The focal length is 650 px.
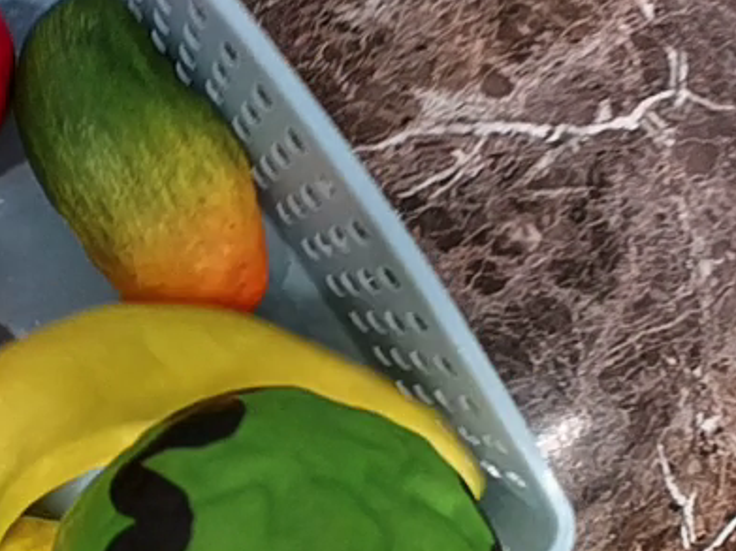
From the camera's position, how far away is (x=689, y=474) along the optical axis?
0.301 metres

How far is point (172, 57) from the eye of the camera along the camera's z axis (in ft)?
0.634

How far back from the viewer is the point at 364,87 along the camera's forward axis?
251 millimetres

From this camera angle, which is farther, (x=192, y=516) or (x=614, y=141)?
(x=614, y=141)

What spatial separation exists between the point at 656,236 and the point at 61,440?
0.271 m

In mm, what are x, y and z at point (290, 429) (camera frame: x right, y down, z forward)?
(-10, 21, 84)

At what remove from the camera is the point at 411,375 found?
0.687ft

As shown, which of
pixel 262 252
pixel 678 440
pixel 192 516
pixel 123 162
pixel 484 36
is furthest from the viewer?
pixel 678 440

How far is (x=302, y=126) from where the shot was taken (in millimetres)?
158

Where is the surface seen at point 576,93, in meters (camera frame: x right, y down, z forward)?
(0.098, -0.085, 0.283)

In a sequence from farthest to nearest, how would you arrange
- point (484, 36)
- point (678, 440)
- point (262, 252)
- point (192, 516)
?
1. point (678, 440)
2. point (484, 36)
3. point (262, 252)
4. point (192, 516)

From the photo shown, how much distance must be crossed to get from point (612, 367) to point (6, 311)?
257mm

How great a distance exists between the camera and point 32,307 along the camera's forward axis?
0.207m

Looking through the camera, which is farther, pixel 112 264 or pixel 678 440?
pixel 678 440

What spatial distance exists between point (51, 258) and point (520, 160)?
7.58 inches

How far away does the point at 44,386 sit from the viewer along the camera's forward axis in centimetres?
14.6

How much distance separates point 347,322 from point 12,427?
122mm

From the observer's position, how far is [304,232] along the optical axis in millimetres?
207

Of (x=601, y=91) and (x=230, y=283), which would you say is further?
(x=601, y=91)

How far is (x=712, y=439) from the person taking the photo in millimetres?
307

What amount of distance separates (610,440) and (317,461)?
243mm

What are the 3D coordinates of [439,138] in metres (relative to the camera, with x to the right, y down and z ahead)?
(0.030, -0.056, 0.260)

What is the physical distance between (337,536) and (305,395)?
1.02 inches
